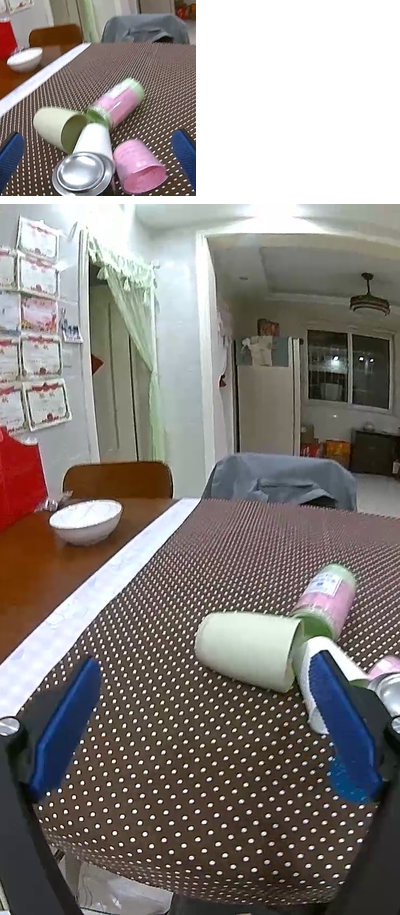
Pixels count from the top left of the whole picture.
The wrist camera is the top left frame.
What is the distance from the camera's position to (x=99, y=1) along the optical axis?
2209 millimetres

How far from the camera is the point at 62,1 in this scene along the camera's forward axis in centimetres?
223.4

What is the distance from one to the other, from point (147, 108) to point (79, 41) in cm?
76.2

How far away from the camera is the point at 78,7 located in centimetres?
227.4

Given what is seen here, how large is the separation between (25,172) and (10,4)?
1.29 meters

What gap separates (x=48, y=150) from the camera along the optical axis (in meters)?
0.35

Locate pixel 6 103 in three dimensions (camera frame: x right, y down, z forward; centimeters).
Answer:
(-28.4, 2.1, 53.4)

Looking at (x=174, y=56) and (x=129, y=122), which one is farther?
(x=174, y=56)

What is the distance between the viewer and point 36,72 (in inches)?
27.58

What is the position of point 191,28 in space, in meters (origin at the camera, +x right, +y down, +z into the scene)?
(1.947, -1.405, 3.325)

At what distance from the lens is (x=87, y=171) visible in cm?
17.8

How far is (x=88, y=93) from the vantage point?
51.3cm

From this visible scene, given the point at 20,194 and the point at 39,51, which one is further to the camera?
the point at 39,51

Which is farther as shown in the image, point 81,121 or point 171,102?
point 171,102

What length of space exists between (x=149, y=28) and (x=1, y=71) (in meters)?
0.80

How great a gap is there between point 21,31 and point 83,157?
1.40 m

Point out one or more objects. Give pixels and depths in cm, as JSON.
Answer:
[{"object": "can", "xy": [89, 190], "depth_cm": 16.4}, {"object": "dotted cloth", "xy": [173, 80], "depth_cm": 49.4}, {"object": "white cup", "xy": [94, 140], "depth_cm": 28.3}, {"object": "pale green cup", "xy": [56, 133], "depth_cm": 30.6}, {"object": "pink cup", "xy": [138, 170], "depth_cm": 22.9}]

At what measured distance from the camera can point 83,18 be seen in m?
2.36
